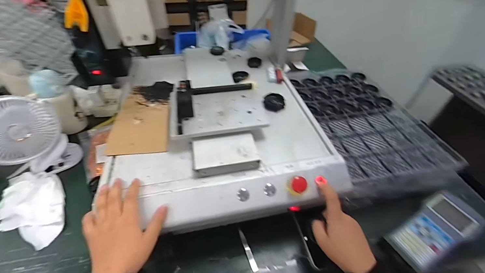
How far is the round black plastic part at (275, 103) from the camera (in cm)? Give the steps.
Edges: (263, 102), (284, 102)
Actual span ≈ 5.4 cm
Span in pixels = 284 - 263 = 21 px
Focal length ≈ 230 px
Distance = focal length * actual span / span in pixels = 230 * 5.4 / 21 = 59.1 cm
